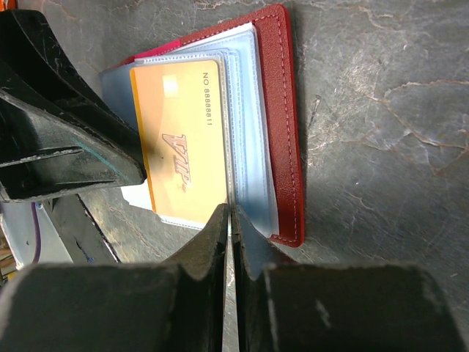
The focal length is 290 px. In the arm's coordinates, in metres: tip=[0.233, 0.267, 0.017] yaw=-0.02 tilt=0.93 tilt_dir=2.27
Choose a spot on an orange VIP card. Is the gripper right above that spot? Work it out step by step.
Orange VIP card: at (179, 147)
Where the gripper would land: (241, 205)
Gap right in the image ~ -0.029 m
Gap up in the image ~ 0.032 m
Image right, in the arm's axes = (cos(yaw), sin(yaw)) = (cos(-0.02), sin(-0.02)) = (1.000, -0.020)
Image up, in the arm's axes = (-sin(yaw), cos(yaw)) = (0.020, 1.000)
Move = gap right * image right + gap up * image up = -0.029 * (1.000, -0.020) + 0.032 * (0.020, 1.000) = (-0.028, 0.033) m
Goal = tip + move = (0.233, 0.267) + (-0.028, 0.033) = (0.205, 0.300) m
Distance to move = sqrt((-0.028)**2 + 0.033**2) = 0.043 m
Lined up (within 0.02 m)? 0.043 >= 0.02, so no
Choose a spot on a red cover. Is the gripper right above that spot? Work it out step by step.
Red cover: at (282, 110)
Where the gripper would land: (241, 205)
Gap right in the image ~ 0.029 m
Gap up in the image ~ 0.052 m
Image right, in the arm's axes = (cos(yaw), sin(yaw)) = (cos(-0.02), sin(-0.02)) = (1.000, -0.020)
Image up, in the arm's axes = (-sin(yaw), cos(yaw)) = (0.020, 1.000)
Move = gap right * image right + gap up * image up = 0.029 * (1.000, -0.020) + 0.052 * (0.020, 1.000) = (0.030, 0.051) m
Goal = tip + move = (0.233, 0.267) + (0.030, 0.051) = (0.263, 0.318) m
Distance to move = sqrt(0.030**2 + 0.051**2) = 0.059 m
Lined up (within 0.02 m)? 0.059 >= 0.02, so no
